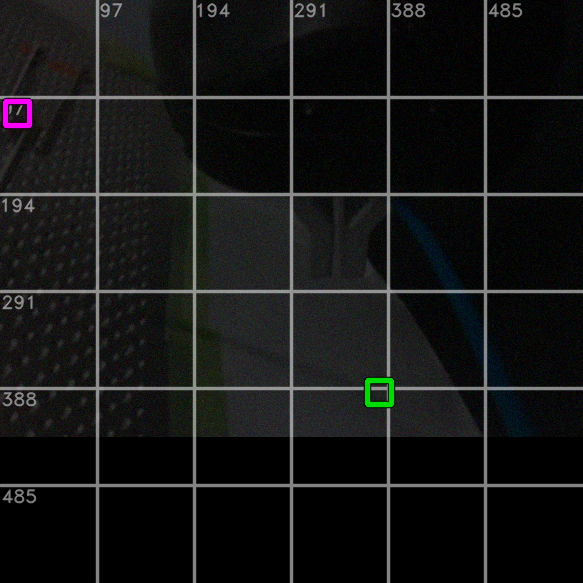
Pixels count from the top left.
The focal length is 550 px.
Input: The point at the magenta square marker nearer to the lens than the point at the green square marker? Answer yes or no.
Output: Yes
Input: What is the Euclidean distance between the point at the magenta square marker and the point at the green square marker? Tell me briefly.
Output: Looks like 43.9 cm.
